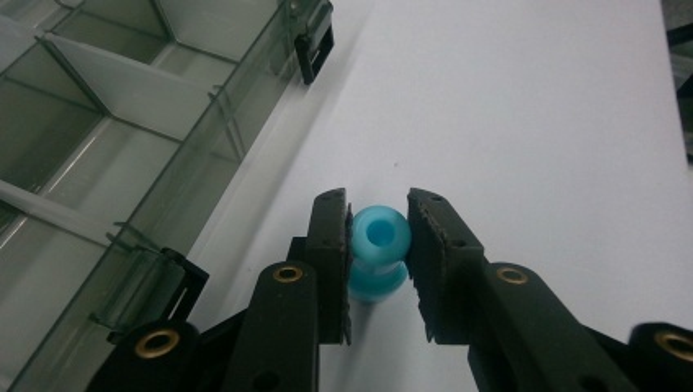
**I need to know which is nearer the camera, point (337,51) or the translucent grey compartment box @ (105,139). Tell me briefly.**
Looks like the translucent grey compartment box @ (105,139).

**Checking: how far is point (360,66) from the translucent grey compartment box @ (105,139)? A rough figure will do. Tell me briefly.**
Estimated: 12 centimetres.

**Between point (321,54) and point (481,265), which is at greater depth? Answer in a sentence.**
Point (321,54) is more distant.

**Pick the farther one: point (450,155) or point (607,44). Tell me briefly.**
Point (607,44), by depth.

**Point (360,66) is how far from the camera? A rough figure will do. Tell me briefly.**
18 centimetres or so.

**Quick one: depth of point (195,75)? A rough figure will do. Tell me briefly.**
About 16 centimetres from the camera.

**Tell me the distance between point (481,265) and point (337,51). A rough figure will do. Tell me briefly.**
Estimated: 14 centimetres.

